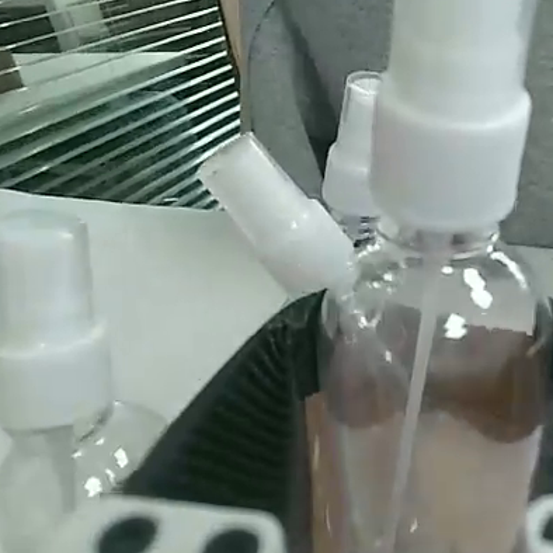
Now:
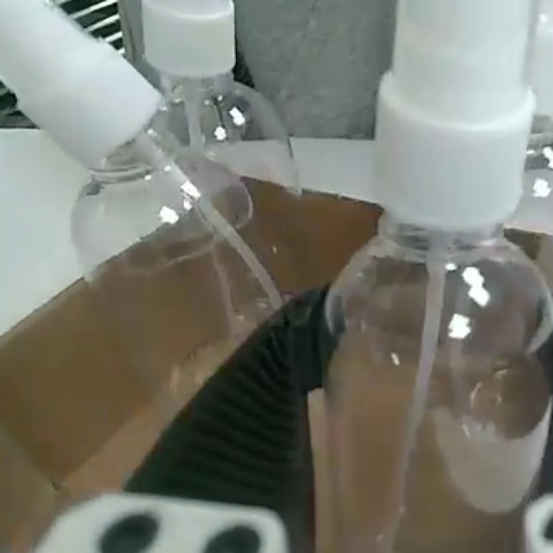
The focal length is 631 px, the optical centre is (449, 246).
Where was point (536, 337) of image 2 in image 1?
moved
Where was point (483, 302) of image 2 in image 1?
moved
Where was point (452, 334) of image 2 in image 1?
moved
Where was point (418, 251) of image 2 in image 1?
moved
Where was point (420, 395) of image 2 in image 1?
moved
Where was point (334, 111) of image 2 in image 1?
hidden
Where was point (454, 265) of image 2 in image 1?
moved
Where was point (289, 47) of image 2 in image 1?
hidden
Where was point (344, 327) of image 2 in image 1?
moved
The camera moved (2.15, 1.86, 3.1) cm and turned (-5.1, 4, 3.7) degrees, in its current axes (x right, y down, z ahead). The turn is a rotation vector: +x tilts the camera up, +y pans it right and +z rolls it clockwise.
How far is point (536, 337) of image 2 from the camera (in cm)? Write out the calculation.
Match in image 1: it moved, so can't triangulate
Estimated depth ≈ 11.7 cm
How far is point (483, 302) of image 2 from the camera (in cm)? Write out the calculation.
Match in image 1: it moved, so can't triangulate
Estimated depth ≈ 11.2 cm
